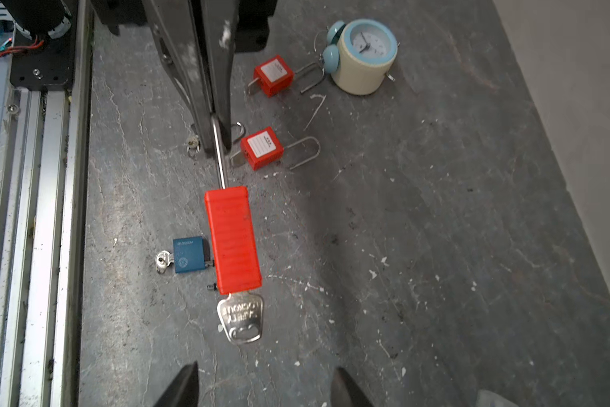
Dragging both straight at the camera, does the red plastic-bodied padlock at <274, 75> reach it before the thin metal key at <239, 309>?
A: yes
B: no
B: no
Suppose the wrist-camera picture is spun 180 degrees. Of the thin metal key at <239, 309> or the red plastic-bodied padlock, which ends up closer to the image's top?
A: the thin metal key
B: the red plastic-bodied padlock
A: the thin metal key
